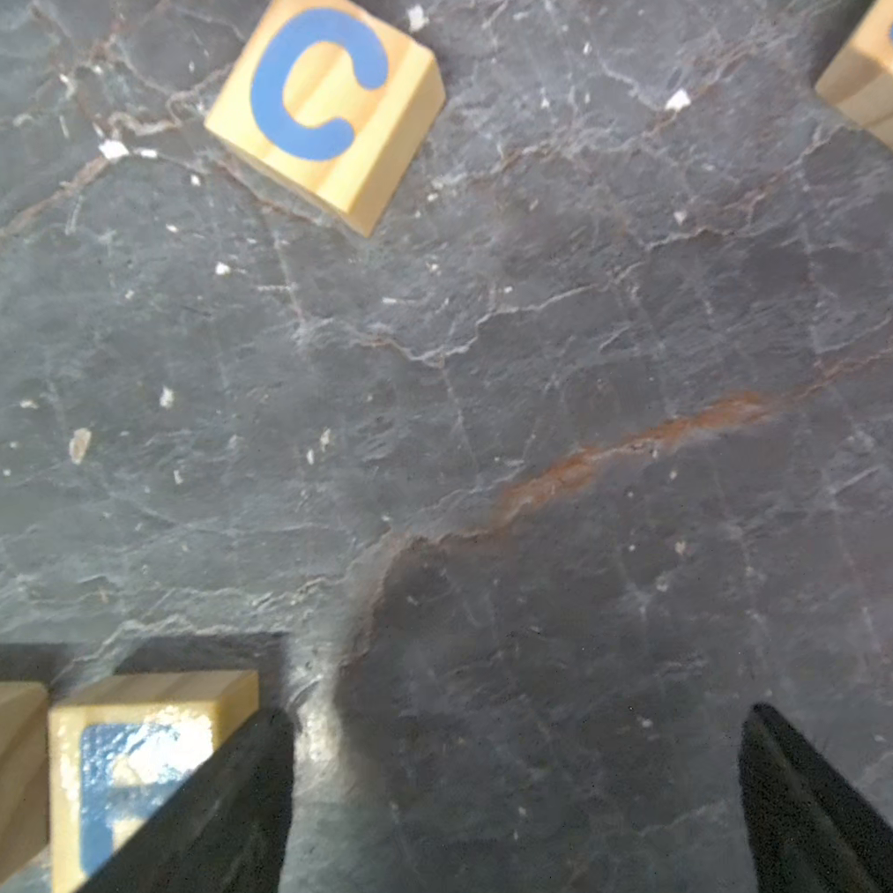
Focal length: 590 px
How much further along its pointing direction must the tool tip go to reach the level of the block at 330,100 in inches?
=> ~2.1 inches
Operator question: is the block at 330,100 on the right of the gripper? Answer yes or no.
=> no
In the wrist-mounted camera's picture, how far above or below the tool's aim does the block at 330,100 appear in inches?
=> up: 3.5 inches
